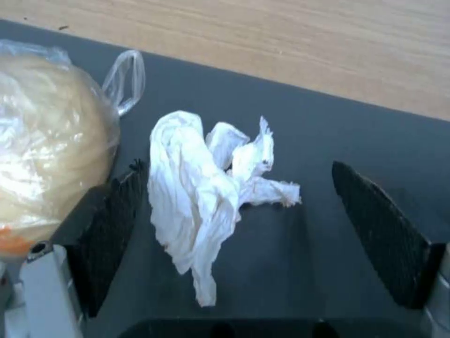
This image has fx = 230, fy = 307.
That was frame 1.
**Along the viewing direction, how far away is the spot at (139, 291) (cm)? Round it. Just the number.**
11

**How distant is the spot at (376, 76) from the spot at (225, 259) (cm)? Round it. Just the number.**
19

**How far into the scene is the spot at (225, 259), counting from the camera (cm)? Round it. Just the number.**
12

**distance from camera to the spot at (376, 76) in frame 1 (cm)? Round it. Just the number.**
21

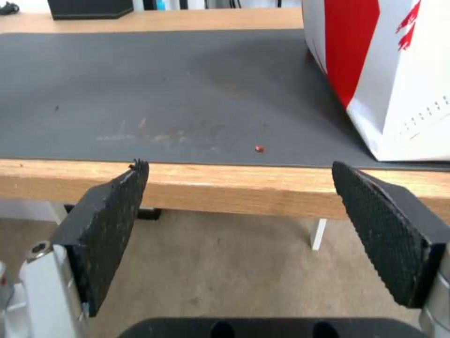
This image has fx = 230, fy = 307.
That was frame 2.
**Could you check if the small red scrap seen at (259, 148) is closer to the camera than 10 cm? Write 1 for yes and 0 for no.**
0

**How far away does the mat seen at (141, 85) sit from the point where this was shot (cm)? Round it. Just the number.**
33

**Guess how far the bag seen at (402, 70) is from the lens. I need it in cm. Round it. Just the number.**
18

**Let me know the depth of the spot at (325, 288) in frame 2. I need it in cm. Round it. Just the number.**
97

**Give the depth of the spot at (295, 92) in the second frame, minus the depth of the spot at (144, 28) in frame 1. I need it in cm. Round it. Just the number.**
11

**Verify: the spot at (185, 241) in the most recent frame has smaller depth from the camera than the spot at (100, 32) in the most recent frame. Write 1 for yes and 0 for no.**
0

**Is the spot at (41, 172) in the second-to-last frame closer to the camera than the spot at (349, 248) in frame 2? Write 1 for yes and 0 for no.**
1

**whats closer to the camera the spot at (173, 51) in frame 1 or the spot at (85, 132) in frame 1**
spot at (85, 132) in frame 1

